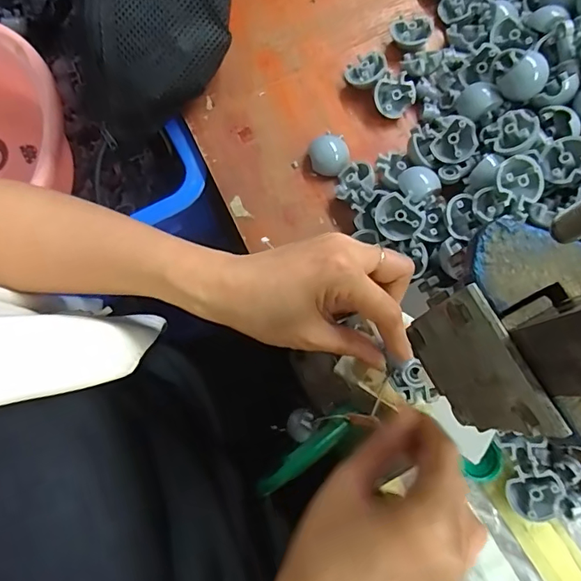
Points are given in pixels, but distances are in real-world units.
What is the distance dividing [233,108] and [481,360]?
0.344 meters

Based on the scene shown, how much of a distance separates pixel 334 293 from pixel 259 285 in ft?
0.144

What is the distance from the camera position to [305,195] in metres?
0.408

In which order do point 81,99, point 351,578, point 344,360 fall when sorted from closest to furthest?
point 351,578
point 344,360
point 81,99

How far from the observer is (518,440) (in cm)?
34.5

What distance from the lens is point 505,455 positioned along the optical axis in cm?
35.0

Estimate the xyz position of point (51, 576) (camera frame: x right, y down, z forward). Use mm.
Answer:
(-103, 123, 221)

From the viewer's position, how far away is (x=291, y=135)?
1.386 ft

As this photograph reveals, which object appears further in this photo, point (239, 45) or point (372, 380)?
point (239, 45)

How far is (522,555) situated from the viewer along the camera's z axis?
0.346 m

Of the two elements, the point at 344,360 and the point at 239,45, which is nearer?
the point at 344,360

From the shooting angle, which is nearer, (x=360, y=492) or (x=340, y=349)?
(x=360, y=492)

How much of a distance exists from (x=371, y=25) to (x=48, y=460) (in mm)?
447

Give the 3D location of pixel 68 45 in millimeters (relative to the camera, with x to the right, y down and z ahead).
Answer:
(-291, -321, 619)

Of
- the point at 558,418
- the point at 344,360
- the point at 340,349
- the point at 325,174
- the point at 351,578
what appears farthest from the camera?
the point at 325,174

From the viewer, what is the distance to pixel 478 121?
0.382 m

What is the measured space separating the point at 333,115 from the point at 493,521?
350 millimetres

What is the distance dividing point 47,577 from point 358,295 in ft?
0.631

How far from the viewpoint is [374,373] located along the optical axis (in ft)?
1.046

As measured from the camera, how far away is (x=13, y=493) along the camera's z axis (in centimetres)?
22.1

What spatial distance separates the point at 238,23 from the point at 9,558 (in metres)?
0.439

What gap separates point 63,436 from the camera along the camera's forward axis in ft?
0.813

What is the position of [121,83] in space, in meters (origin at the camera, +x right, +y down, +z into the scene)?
(-0.136, -0.168, 0.382)
